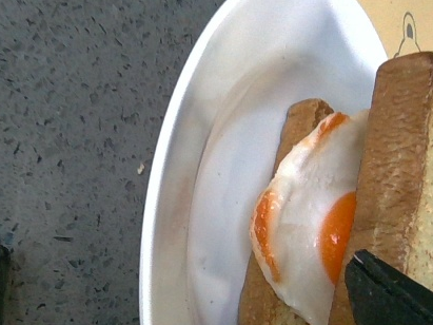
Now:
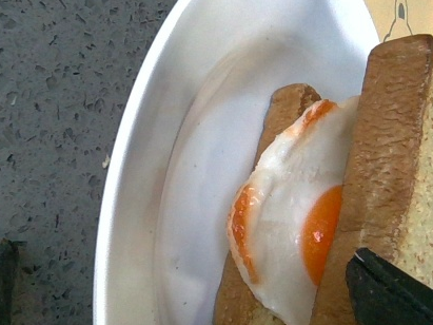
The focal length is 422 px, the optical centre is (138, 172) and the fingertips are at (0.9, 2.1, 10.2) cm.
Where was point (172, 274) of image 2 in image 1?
[200, 274]
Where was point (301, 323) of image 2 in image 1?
[321, 320]
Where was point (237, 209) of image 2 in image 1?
[259, 213]
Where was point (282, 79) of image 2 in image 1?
[297, 95]
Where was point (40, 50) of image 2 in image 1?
[85, 69]
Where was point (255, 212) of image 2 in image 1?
[276, 215]
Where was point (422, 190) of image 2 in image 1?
[431, 192]
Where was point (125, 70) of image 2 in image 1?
[156, 87]
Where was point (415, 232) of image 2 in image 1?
[425, 231]
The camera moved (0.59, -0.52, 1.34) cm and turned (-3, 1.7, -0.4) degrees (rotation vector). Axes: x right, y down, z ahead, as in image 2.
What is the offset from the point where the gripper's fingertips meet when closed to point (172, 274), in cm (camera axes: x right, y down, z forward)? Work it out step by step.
Same point in image 1: (200, 274)
Lens distortion: small
With the camera's turn undone = (200, 274) rotated by (3, -1.7, 0.4) degrees = (186, 251)
Parallax in y = 251 - 274 = -23 px
Pixels from centre = 251 - 172 = 79 px
Depth = (focal length · move down - pixels from centre · move ahead) / parallax = (422 · (-0.52) - 79 · 1.34) / (-23) = (-219.44 - 105.86) / (-23) = -325.3 / (-23) = 14.1 cm
Right of the camera = (x - centre x) · depth / focal length = (172 - 138) · 14.1 / 422 = 1.1 cm
Down from the camera = (y - centre y) · depth / focal length = (274 - 172) · 14.1 / 422 = 3.4 cm
Offset = (right, down, depth) - fingertips = (1.1, 3.4, 14.1) - (0.9, 2.1, 10.2) = (0.2, 1.3, 3.9) cm
Would the fingertips close on that exact spot? no
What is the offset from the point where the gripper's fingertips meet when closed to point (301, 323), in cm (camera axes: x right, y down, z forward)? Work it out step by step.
Same point in image 1: (321, 320)
Lens distortion: small
With the camera's turn undone = (321, 320) rotated by (3, -1.7, 0.4) degrees = (302, 295)
Parallax in y = 295 - 323 = -28 px
Pixels from centre = 295 - 172 = 123 px
Depth = (focal length · move down - pixels from centre · move ahead) / parallax = (422 · (-0.52) - 123 · 1.34) / (-28) = (-219.44 - 164.82) / (-28) = -384.26 / (-28) = 13.7 cm
Right of the camera = (x - centre x) · depth / focal length = (301 - 138) · 13.7 / 422 = 5.3 cm
Down from the camera = (y - centre y) · depth / focal length = (323 - 172) · 13.7 / 422 = 4.9 cm
Offset = (right, down, depth) - fingertips = (5.3, 4.9, 13.7) - (0.9, 2.1, 10.2) = (4.4, 2.8, 3.5) cm
Would the fingertips close on that exact spot? no
